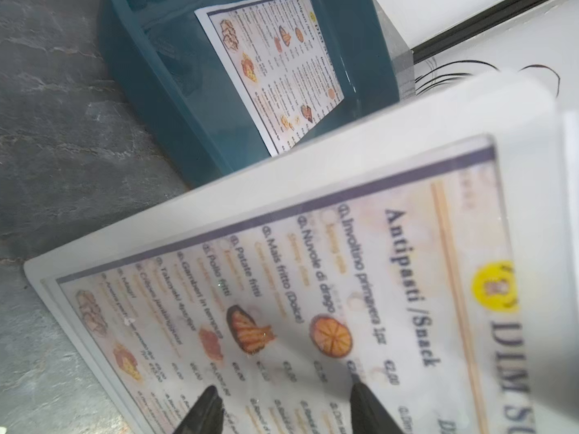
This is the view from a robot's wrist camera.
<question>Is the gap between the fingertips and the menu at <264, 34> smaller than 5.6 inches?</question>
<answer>no</answer>
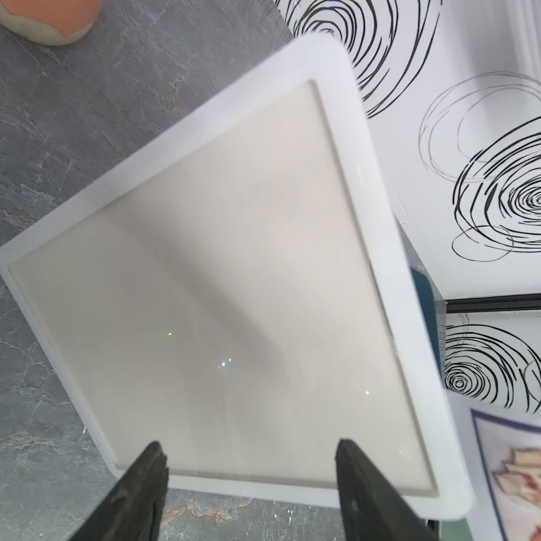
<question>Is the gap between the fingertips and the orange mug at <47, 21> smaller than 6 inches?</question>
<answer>no</answer>
